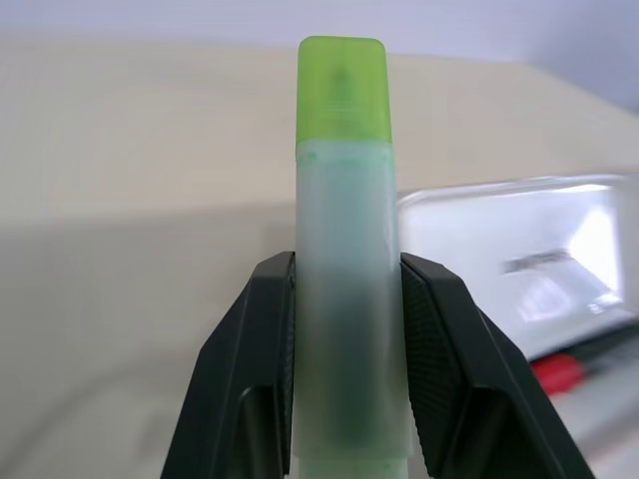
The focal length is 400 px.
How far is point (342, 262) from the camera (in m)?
0.088
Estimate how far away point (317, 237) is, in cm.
9.0
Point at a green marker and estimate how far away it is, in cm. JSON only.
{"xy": [351, 386], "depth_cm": 8.2}
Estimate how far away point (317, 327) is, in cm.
8.5
